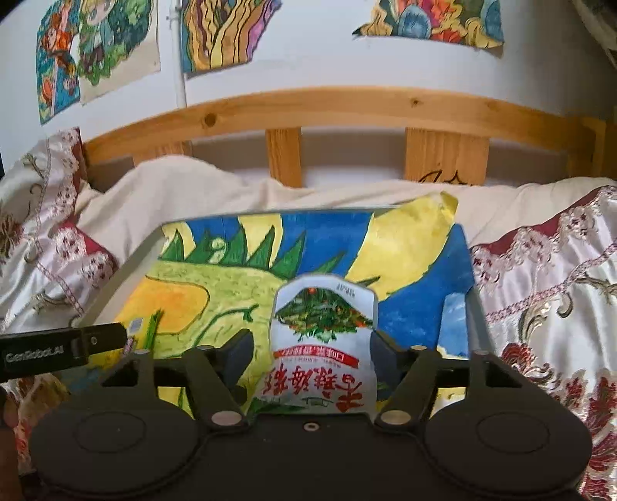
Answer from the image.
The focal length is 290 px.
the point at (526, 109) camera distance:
0.265 m
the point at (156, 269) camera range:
0.327 m
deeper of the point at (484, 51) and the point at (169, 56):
The point at (169, 56)
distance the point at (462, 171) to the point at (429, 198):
0.128 m
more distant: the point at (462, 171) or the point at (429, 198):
The point at (462, 171)
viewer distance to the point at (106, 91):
0.406 m
